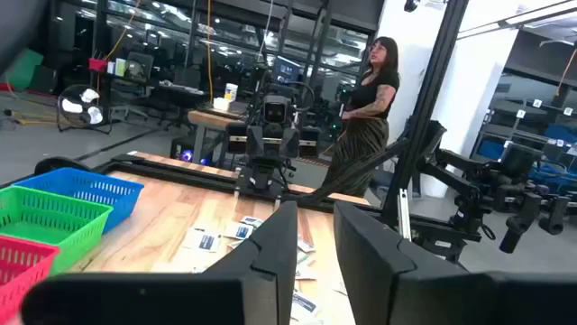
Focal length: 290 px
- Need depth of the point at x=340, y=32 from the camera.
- 4.478 m
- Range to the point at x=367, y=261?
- 0.073 m
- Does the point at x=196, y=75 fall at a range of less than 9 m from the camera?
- yes
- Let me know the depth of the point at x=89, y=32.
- 4.149 m
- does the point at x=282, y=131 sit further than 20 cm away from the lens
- yes
